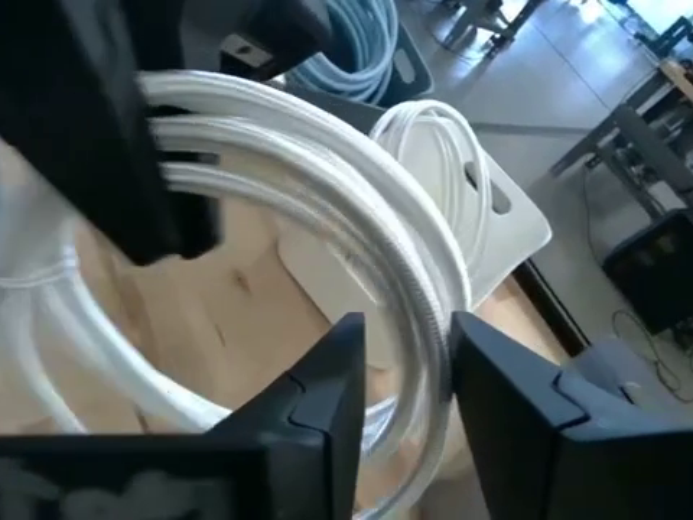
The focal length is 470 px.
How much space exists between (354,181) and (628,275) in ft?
9.60

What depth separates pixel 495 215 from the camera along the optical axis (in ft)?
1.30

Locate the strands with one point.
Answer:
(390, 275)

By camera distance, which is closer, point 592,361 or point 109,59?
point 109,59

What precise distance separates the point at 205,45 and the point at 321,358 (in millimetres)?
86

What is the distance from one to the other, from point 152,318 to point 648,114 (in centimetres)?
331.6

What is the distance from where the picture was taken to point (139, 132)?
0.09 metres

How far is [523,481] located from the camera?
72mm

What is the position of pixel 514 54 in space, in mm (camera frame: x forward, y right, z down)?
(3672, 1351, -1649)

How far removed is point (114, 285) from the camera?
264 millimetres

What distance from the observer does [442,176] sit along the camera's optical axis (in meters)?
0.38

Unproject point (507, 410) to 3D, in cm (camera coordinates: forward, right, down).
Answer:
(7.7, 2.7, 2.5)

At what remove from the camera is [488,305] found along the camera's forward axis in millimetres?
422

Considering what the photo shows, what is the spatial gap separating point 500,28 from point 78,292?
12.377 feet

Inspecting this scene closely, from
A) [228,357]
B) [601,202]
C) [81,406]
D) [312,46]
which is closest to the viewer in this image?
[312,46]

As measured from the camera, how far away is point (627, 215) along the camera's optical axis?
2867 millimetres

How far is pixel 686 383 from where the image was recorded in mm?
2324

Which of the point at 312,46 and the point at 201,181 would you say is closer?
the point at 201,181
